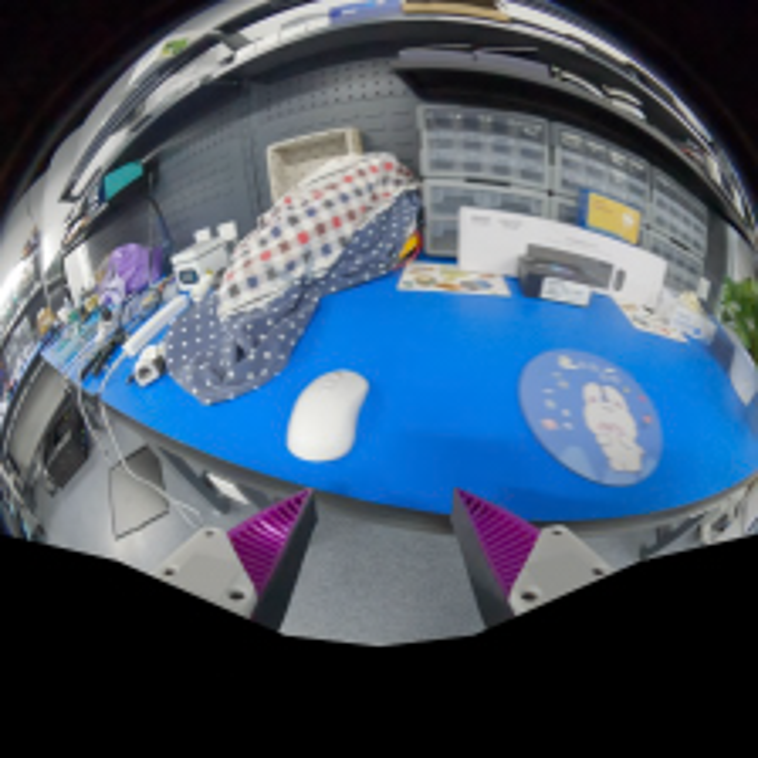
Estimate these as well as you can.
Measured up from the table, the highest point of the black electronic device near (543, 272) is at 7 cm.
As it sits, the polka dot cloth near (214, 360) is 13 cm tall.
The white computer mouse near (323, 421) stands 3 cm high.
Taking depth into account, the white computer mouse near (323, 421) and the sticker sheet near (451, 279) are 42 cm apart.
